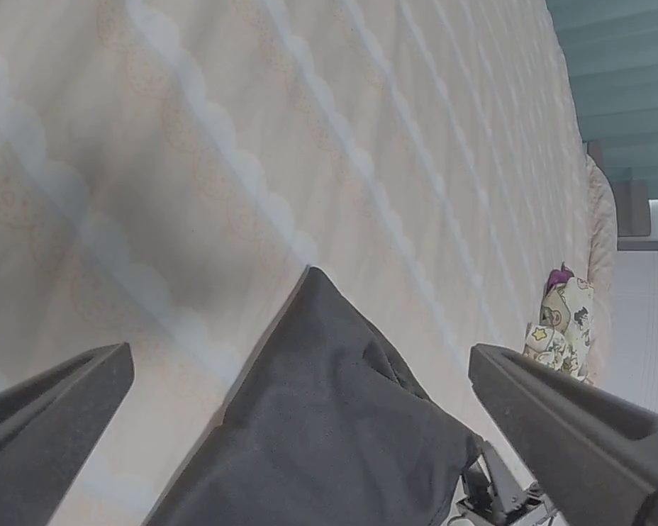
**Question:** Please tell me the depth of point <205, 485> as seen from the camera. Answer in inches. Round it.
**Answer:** approximately 7 inches

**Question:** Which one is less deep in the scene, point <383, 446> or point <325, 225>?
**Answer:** point <325, 225>

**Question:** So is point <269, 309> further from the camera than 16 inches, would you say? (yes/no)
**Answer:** no

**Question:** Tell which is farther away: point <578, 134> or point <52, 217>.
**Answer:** point <578, 134>

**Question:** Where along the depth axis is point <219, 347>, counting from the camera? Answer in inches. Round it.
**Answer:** approximately 7 inches

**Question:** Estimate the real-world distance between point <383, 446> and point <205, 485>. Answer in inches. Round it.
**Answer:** approximately 5 inches

